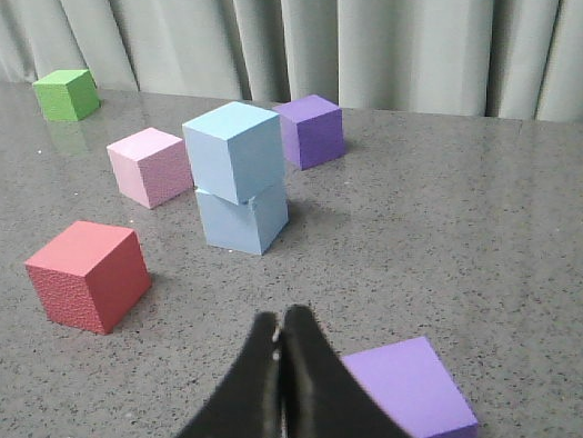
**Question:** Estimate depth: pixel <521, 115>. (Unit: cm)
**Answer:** It's 67.9 cm away.

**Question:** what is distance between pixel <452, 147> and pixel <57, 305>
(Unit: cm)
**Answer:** Looks like 44.8 cm.

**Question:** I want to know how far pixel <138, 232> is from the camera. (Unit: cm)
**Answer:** It's 55.3 cm away.

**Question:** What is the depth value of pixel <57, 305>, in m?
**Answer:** 0.437 m, roughly.

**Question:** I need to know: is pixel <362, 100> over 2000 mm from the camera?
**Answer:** No.

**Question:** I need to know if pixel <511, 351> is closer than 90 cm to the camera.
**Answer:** Yes.

